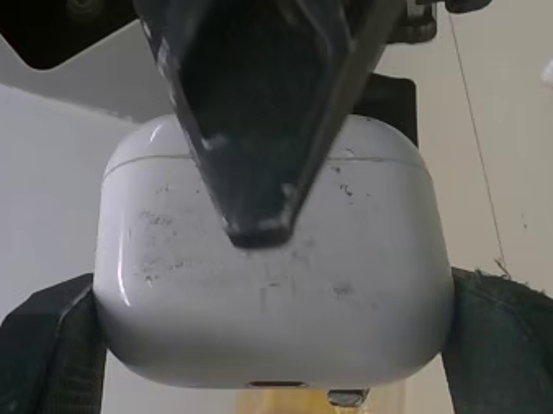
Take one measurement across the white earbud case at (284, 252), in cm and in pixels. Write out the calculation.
Real size ≈ 5.2 cm
Opposite edges: (95, 252), (445, 252)
Size in the image = 445 - 95 = 350 px
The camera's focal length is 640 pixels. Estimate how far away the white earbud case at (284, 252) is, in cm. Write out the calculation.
Distance from the camera = focal length × real size / size in the image = 640 × 5.2 / 350 = 9.5 cm
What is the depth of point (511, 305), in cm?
8.0
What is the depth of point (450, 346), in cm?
9.5
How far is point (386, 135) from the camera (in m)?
0.101
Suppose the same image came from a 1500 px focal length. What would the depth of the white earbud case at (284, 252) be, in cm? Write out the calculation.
Distance from the camera = focal length × real size / size in the image = 1500 × 5.2 / 350 = 22.3 cm
